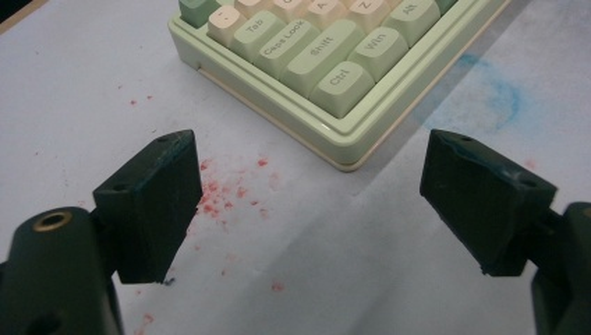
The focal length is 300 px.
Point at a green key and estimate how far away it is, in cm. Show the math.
Location: (326, 52)
Edge pixels: (291, 87), (354, 23)
Span in the image = √((354 − 291)² + (87 − 23)²) = 90 px
Real span ≈ 4.0 cm
Depth = focal length × real span ÷ span in the image = 300 × 4.0 ÷ 90 = 13.3 cm
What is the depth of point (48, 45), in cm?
26.6
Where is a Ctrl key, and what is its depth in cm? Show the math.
Location: (346, 85)
Edge pixels: (322, 108), (361, 68)
Span in the image = √((361 − 322)² + (108 − 68)²) = 56 px
Real span ≈ 2.2 cm
Depth = focal length × real span ÷ span in the image = 300 × 2.2 ÷ 56 = 11.8 cm
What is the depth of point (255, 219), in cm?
13.5
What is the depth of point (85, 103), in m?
0.209
